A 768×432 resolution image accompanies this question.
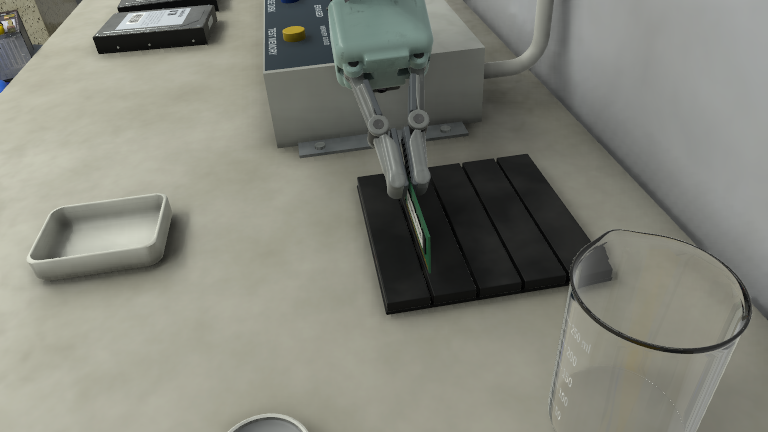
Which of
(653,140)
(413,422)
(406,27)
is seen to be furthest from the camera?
(653,140)

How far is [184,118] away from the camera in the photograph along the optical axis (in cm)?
61.0

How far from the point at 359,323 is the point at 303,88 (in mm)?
245

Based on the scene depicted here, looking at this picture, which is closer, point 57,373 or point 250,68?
point 57,373

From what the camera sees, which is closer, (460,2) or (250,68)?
(250,68)

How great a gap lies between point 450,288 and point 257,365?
12.7cm

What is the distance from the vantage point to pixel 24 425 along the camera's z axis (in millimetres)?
317

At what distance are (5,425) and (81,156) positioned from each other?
30.7cm

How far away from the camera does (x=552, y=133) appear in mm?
540

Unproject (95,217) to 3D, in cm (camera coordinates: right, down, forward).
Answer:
(-23.1, 0.1, 46.1)

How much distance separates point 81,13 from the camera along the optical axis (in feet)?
3.09

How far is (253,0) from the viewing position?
3.101ft

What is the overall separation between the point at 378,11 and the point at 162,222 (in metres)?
0.22

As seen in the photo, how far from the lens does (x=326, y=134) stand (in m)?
0.55

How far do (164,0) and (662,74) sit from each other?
2.456 ft

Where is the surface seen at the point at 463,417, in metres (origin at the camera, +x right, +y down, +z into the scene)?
(0.042, 0.107, 0.305)

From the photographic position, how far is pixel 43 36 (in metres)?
2.91

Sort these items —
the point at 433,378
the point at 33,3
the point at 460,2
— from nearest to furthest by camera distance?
the point at 433,378 < the point at 460,2 < the point at 33,3

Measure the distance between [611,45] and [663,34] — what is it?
74 mm

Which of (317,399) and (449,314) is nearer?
(317,399)

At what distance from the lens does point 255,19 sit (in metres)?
0.86

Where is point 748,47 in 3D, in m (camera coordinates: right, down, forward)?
(0.213, -0.099, 0.337)

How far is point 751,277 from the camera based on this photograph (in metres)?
0.36
